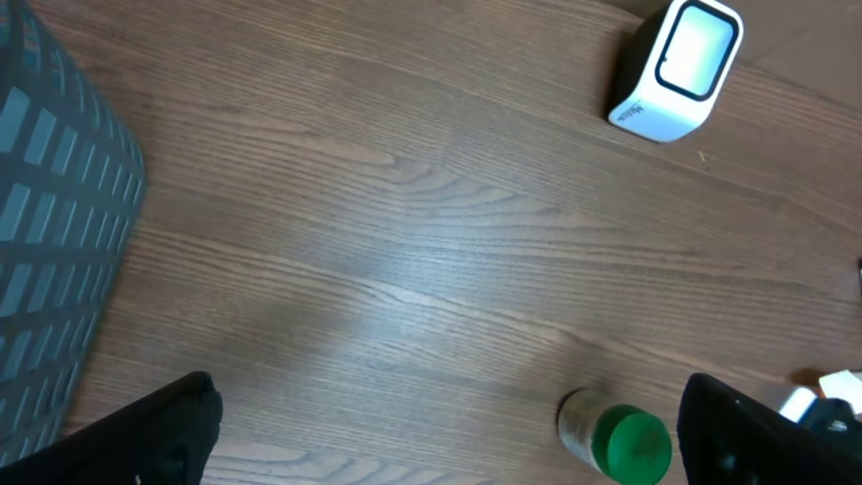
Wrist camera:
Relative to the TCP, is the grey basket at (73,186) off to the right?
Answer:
nope
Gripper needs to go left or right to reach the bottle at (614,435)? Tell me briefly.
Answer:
Right, no doubt.
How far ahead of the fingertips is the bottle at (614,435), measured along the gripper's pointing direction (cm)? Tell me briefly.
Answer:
Around 18.9 cm forward.
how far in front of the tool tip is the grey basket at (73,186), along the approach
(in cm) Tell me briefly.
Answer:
The grey basket at (73,186) is 15.5 cm ahead.
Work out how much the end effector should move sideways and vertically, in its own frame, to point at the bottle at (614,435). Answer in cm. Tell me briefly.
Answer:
Move 15.4 cm right and 23.6 cm down.
